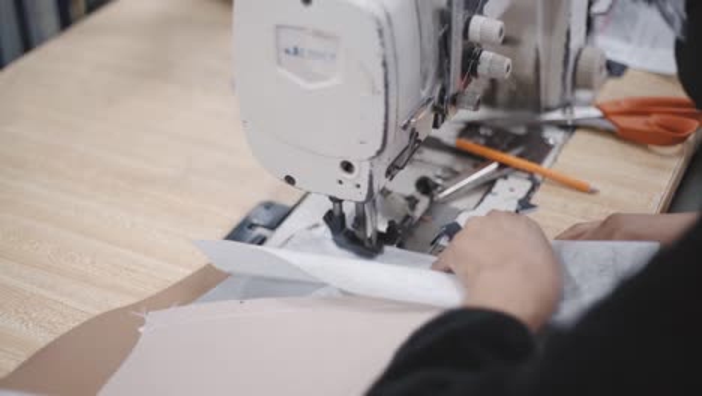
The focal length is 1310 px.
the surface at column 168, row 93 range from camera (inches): 57.0
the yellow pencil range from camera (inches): 50.7
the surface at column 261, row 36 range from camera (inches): 40.9
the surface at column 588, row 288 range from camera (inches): 40.7
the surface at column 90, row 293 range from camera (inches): 46.2
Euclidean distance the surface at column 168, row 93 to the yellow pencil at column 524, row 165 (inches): 16.3
